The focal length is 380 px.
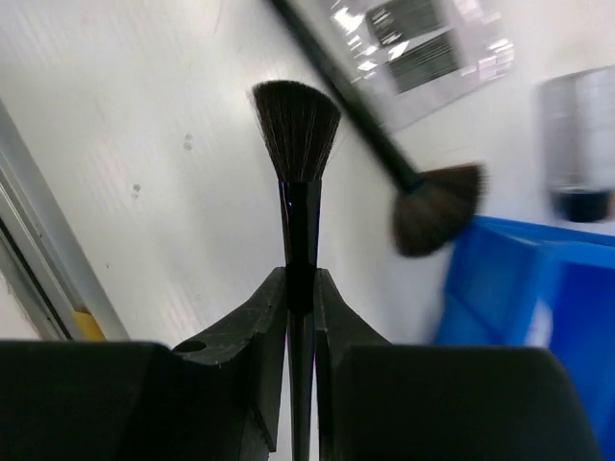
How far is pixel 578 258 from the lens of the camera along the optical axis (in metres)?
0.164

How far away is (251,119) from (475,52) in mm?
134

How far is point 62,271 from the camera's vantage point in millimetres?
222

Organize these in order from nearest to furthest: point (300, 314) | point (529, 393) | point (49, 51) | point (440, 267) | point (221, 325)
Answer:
point (529, 393)
point (221, 325)
point (300, 314)
point (49, 51)
point (440, 267)

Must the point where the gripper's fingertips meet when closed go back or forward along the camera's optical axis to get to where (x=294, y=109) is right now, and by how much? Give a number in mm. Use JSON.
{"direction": "back", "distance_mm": 31}

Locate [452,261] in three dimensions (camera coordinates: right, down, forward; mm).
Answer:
(89, 22, 247)

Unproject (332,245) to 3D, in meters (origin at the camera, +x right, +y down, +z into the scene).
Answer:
(0.010, 0.011, 0.234)

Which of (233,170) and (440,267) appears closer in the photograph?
(233,170)

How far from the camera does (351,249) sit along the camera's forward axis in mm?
236

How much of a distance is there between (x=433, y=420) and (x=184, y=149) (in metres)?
0.206

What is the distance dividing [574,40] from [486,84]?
58 millimetres

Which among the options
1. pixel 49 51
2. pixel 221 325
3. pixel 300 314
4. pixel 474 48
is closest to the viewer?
pixel 221 325

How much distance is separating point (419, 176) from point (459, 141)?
1.33 inches

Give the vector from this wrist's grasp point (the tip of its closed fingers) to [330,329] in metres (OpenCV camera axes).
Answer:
(0.009, 0.004, -0.064)

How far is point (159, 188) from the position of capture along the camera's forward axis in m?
0.213

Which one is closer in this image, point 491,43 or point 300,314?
point 300,314

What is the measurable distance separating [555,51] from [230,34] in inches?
7.43

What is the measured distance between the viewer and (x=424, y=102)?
218mm

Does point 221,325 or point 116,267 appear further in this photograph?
point 116,267

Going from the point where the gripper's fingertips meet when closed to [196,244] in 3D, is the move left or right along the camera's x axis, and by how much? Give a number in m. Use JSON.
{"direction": "left", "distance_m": 0.065}

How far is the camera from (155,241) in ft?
0.722

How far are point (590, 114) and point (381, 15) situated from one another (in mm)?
128

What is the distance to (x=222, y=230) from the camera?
0.223m

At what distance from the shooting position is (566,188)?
23.6 cm

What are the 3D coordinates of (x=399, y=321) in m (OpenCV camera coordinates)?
(0.056, 0.063, 0.253)

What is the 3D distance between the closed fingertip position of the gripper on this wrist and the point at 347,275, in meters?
0.095

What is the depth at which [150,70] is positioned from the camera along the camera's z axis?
0.197m
